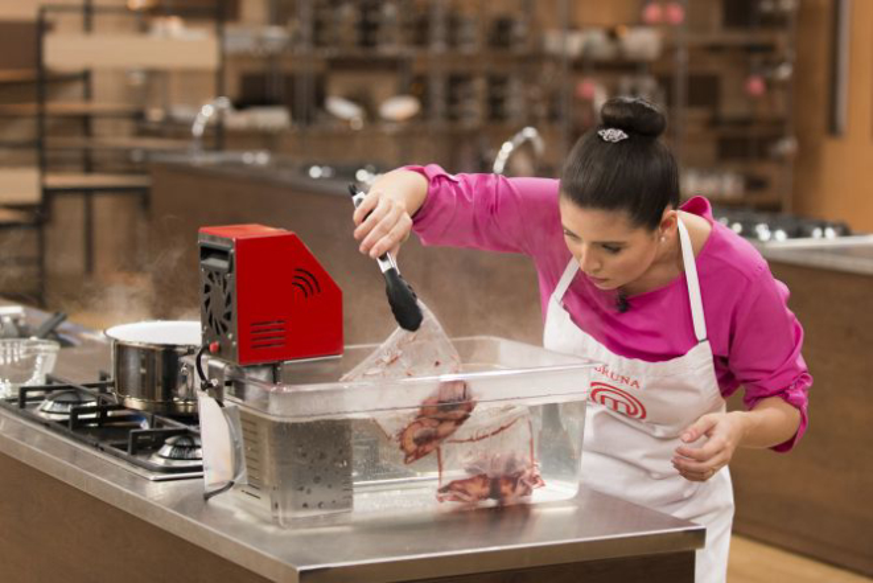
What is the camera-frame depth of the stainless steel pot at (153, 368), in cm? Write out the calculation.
Opposite edges: (104, 333), (201, 333)
Real size parallel to the image plane ≈ 14.3 cm
Apparent size = 201 - 104 = 97 px
Focal length ≈ 2150 px
Distance = focal length * real size / apparent size = 2150 * 14.3 / 97 = 317.0 cm
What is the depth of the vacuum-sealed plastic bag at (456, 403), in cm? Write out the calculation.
Opposite edges: (379, 345), (526, 498)
Real size parallel to the image plane ≈ 26.3 cm
Apparent size = sqrt((526 - 379)^2 + (498 - 345)^2) = 212 px
Distance = focal length * real size / apparent size = 2150 * 26.3 / 212 = 266.7 cm
